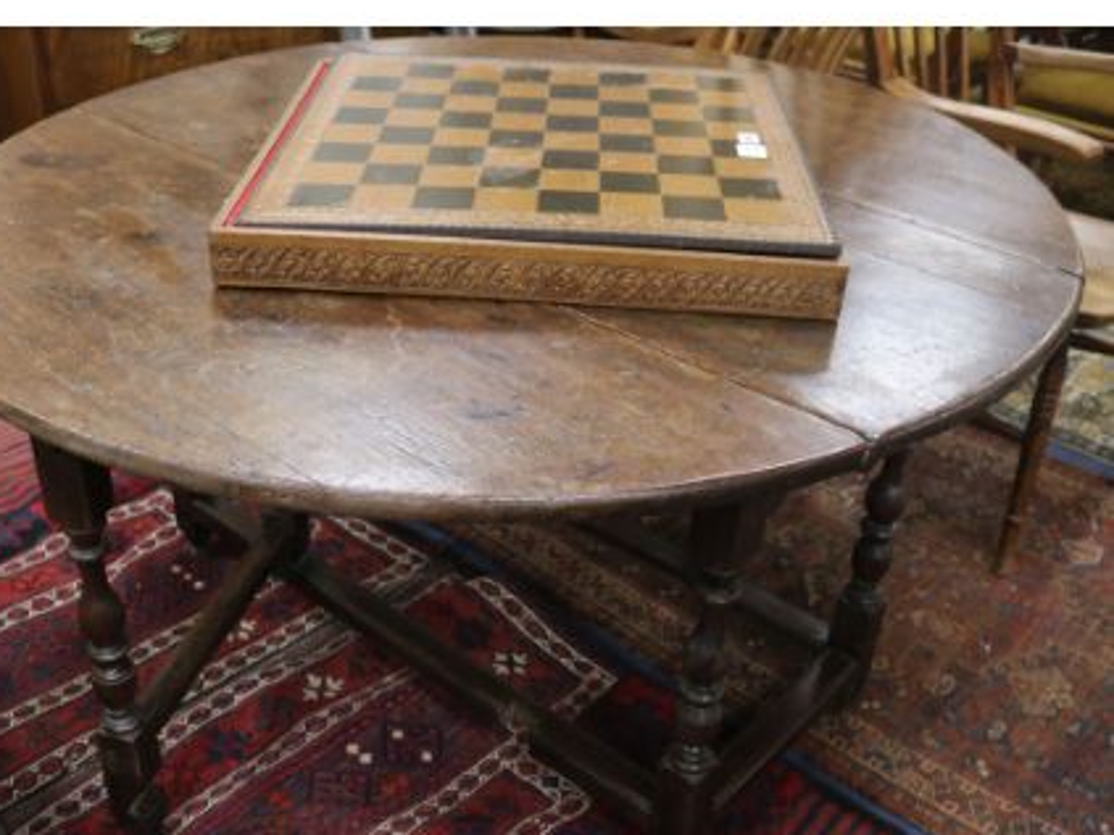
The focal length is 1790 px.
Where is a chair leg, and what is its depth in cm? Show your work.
Pixel: (1031, 454)
Endpoints: (999, 572), (1065, 343)
Size in pixels = √((1065 - 999)² + (572 - 343)²) = 238 px
Physical size ≈ 33.5 cm
Distance from the camera = focal length · physical size / size in pixels = 1790 · 33.5 / 238 = 252.0 cm
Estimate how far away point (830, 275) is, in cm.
178.3
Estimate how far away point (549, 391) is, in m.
1.72
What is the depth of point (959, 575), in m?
2.63
